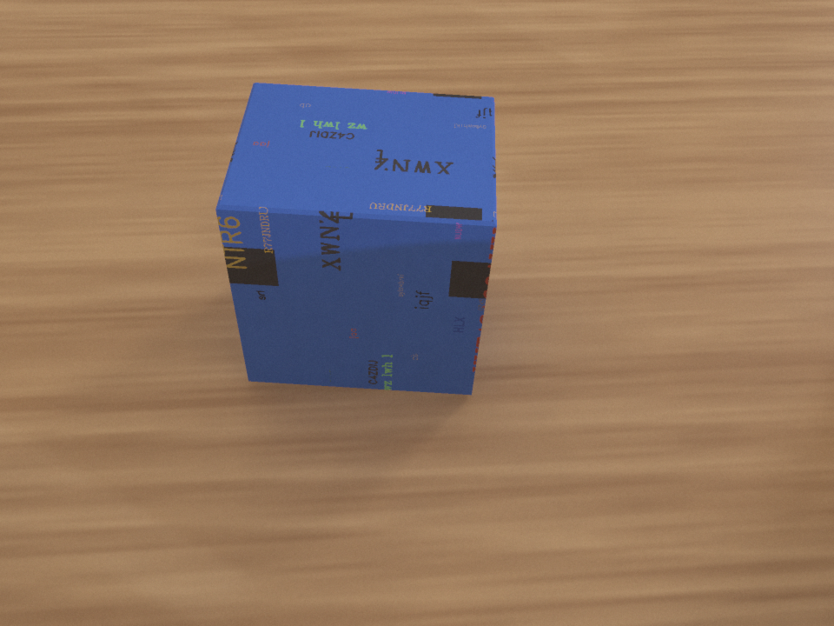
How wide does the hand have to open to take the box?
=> 0.06 m
